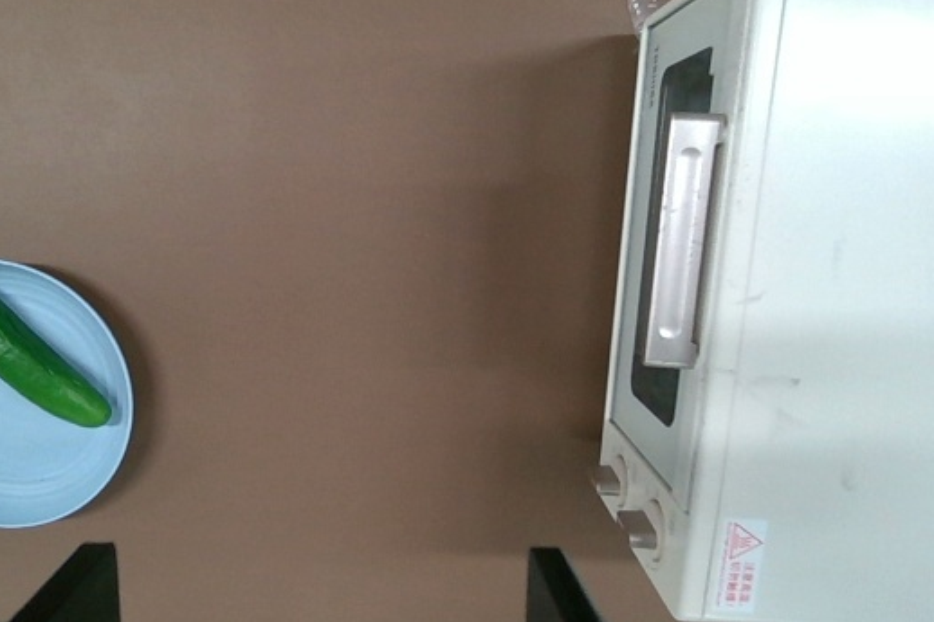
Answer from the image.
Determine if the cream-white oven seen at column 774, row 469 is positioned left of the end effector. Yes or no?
No

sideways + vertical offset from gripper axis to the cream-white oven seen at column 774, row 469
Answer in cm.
Right: 21.5 cm / down: 5.7 cm

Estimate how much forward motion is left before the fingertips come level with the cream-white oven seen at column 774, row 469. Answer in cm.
Roughly 20.1 cm

